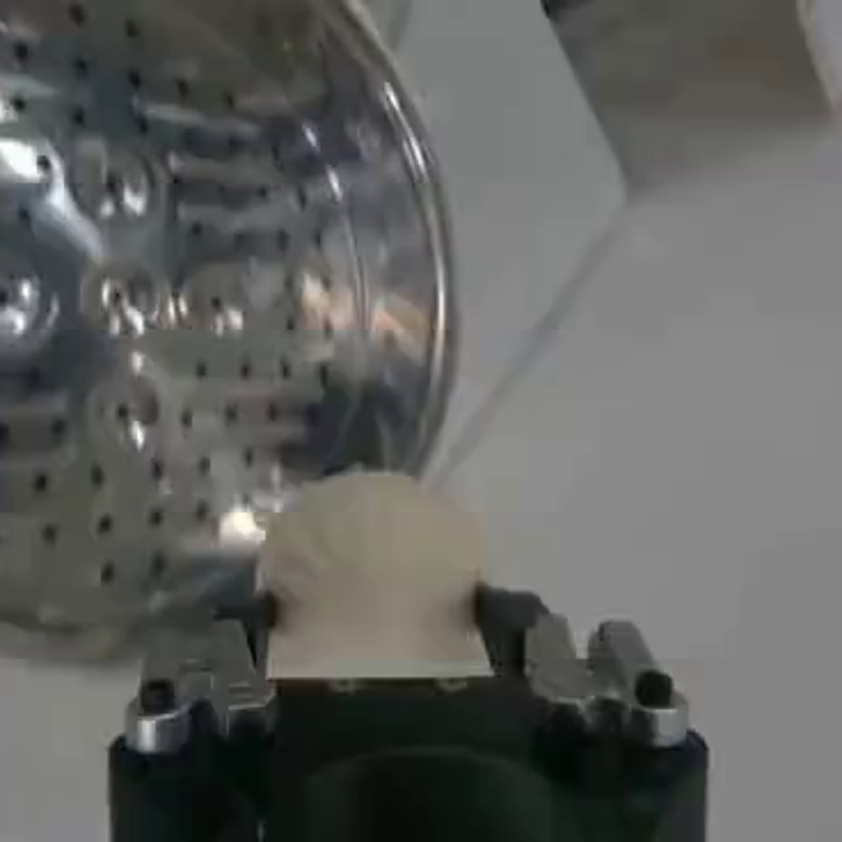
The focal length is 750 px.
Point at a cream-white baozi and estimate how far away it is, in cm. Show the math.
Position in the image: (364, 568)
Opposite edges: (261, 574), (481, 574)
Span in pixels = 481 - 261 = 220 px
Actual span ≈ 6.1 cm
Distance = focal length × actual span / span in pixels = 750 × 6.1 / 220 = 20.8 cm
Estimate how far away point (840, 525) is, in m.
0.407
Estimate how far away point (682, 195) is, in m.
0.768
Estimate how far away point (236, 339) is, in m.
0.380
